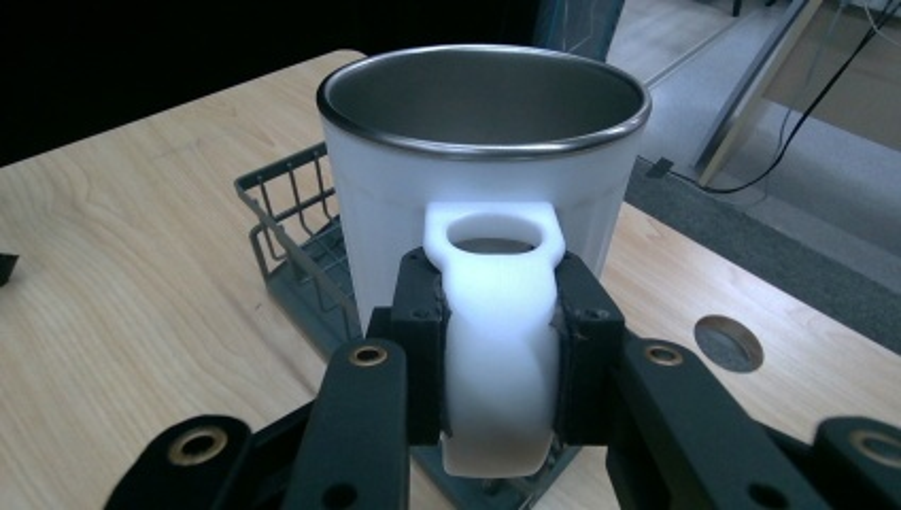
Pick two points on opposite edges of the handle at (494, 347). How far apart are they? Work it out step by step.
Physical span ≈ 5.2 cm
Edge pixels: (494, 202), (494, 477)
Span in the image = 477 - 202 = 275 px
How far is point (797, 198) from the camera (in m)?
1.495
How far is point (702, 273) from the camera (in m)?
0.387
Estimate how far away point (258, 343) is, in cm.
31.5
